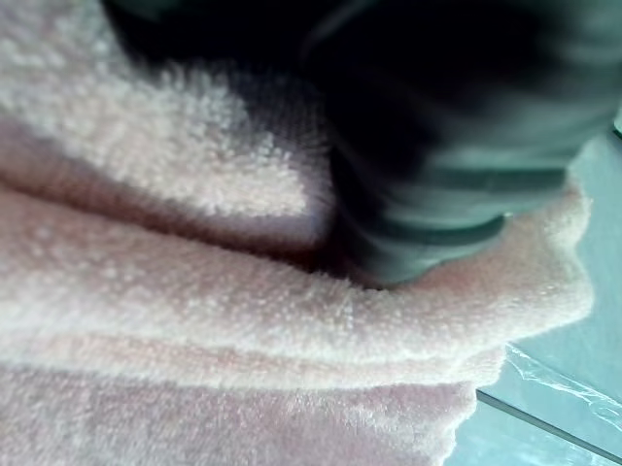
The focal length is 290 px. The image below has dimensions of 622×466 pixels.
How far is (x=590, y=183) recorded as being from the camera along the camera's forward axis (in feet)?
0.74

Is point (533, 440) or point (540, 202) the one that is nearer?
point (540, 202)

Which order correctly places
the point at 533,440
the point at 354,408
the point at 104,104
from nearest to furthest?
1. the point at 104,104
2. the point at 354,408
3. the point at 533,440

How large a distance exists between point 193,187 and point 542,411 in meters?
0.29

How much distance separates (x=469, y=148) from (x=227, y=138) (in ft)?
0.18

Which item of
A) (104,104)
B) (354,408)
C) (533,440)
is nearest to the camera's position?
(104,104)

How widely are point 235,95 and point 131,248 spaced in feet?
0.15

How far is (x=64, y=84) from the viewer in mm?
59

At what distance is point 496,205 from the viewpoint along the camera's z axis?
0.06 meters

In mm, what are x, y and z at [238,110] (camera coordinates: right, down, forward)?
(-20, -32, 71)

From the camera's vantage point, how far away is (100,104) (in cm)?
6.2

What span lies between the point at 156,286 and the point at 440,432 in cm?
11.6

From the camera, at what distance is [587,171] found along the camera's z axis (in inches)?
8.74

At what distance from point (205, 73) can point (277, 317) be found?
2.35 inches

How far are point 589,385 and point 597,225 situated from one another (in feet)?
0.42

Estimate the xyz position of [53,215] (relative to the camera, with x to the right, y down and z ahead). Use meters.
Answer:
(-0.062, -0.006, 0.068)

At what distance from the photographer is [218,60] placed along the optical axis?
6.6cm

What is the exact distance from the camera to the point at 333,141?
0.239 feet

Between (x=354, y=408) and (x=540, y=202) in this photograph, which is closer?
(x=540, y=202)

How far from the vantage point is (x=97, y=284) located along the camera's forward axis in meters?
0.07

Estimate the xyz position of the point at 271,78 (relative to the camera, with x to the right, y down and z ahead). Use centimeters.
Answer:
(-1.1, -3.9, 7.0)

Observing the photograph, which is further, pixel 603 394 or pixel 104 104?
pixel 603 394

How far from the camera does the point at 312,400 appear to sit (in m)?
0.10
